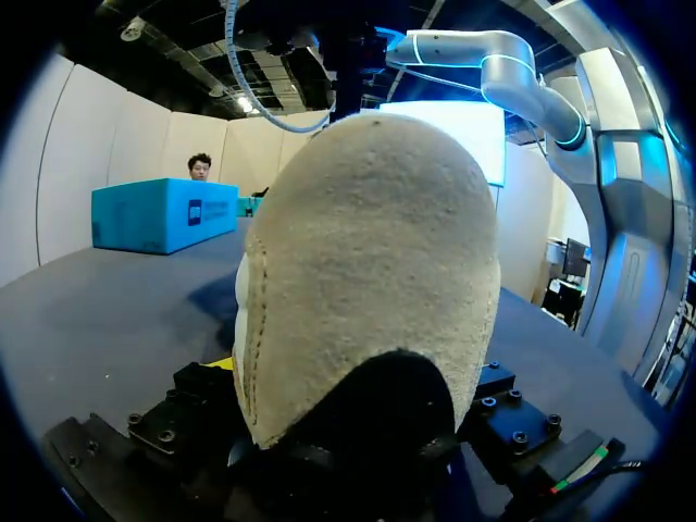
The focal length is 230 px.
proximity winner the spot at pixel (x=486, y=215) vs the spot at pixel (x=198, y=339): the spot at pixel (x=486, y=215)
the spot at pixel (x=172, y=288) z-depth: 0.212 metres
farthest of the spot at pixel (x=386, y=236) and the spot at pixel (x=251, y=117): the spot at pixel (x=251, y=117)
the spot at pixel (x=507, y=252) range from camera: 2.067 metres
